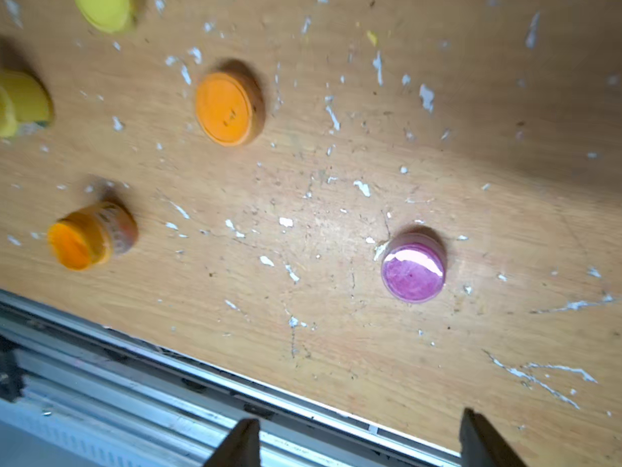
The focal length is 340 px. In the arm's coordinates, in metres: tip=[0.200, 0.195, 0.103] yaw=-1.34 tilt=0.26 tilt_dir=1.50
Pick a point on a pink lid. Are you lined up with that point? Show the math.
Pink lid: pixel (413, 267)
Where the gripper would land: (396, 279)
Gap right in the image ≈ 0.008 m
Gap up in the image ≈ 0.007 m
Image right, in the arm's axes = (cos(yaw), sin(yaw)) = (cos(-1.34), sin(-1.34)) = (0.229, -0.973)
Image up, in the arm's axes = (-sin(yaw), cos(yaw)) = (0.973, 0.229)
Move = gap right × image right + gap up × image up = 0.008 × (0.229, -0.973) + 0.007 × (0.973, 0.229) = (0.009, -0.006) m
Target = tip + move = (0.200, 0.195) + (0.009, -0.006) = (0.209, 0.189) m
Length of the move = √(0.009² + (-0.006)²) = 0.011 m
Lined up (within 0.02 m)? 0.011 < 0.02, so yes
